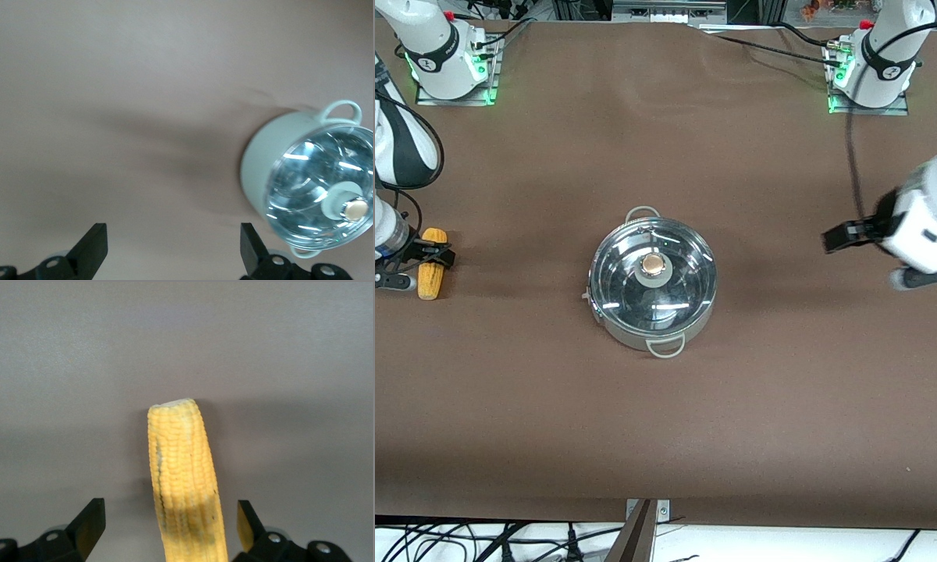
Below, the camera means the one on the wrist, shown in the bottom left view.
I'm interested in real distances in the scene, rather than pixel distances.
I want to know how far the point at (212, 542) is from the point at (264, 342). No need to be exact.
16 cm
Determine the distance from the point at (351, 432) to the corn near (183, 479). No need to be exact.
15 cm
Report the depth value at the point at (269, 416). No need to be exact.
19 cm
